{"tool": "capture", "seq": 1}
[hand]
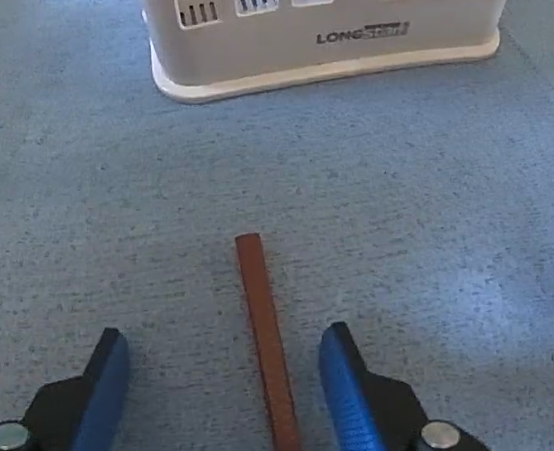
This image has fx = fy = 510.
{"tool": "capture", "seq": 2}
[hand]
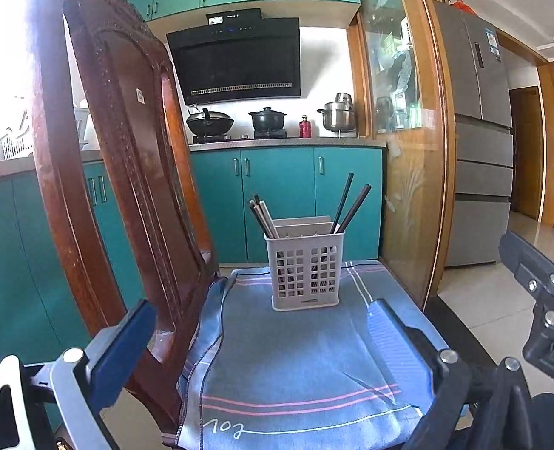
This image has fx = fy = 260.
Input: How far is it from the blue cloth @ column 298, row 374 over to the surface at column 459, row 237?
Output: 1.573 m
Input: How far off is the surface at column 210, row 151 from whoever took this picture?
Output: 1.446 m
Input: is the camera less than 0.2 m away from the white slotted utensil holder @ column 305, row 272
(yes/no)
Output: no
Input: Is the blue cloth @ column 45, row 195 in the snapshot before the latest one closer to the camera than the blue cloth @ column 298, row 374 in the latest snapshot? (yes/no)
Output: yes
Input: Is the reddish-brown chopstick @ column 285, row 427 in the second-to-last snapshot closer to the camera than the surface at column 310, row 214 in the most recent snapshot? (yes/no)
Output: yes
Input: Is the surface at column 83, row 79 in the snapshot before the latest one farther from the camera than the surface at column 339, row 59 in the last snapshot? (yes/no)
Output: no
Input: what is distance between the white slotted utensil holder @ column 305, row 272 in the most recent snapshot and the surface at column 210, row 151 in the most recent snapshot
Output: 1.180 m
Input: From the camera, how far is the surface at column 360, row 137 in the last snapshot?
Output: 1.765 m
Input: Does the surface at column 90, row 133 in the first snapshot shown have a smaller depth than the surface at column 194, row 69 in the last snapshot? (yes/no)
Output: yes
